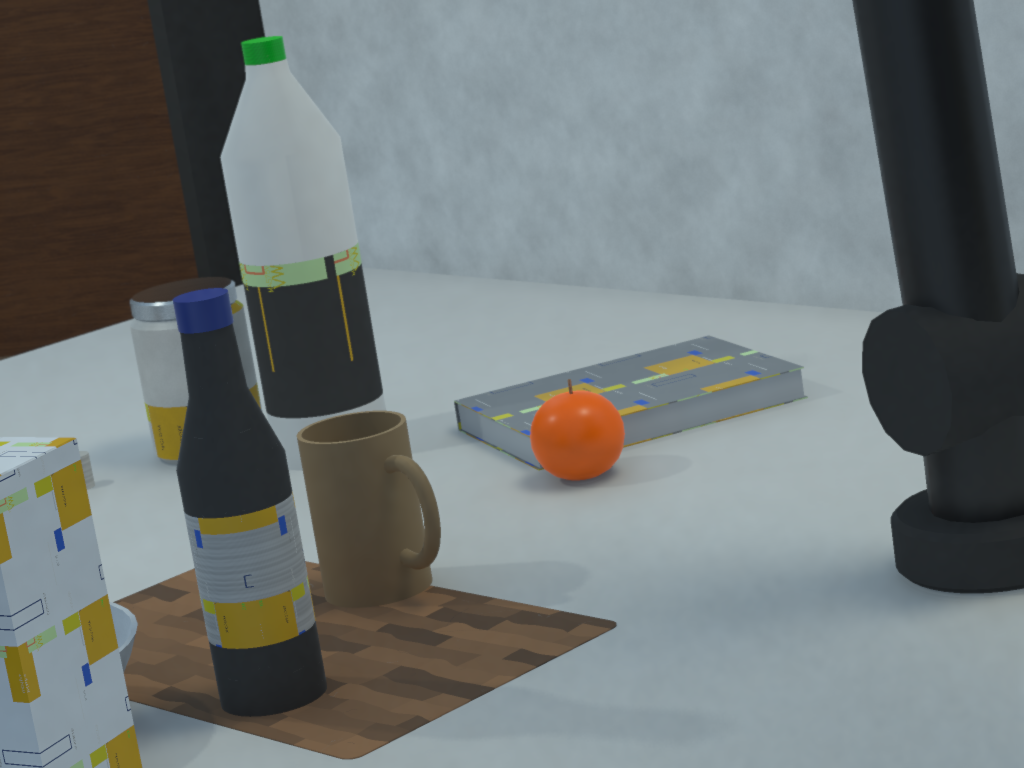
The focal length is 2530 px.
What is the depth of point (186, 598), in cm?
160.1
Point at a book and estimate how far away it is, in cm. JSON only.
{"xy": [642, 393], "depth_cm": 182.8}
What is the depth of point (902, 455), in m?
1.670
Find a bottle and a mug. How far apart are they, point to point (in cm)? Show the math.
Bottle: pixel (298, 252), depth ≈ 180.7 cm
Mug: pixel (369, 509), depth ≈ 151.7 cm
Offset in the image plane ≈ 18.2 cm
Depth offset = 180.7 − 151.7 = 29.0 cm
Total distance = √(offset in the image plane² + depth offset²) = √(18.2² + 29.0²) = 34.2 cm
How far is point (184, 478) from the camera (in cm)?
135.9
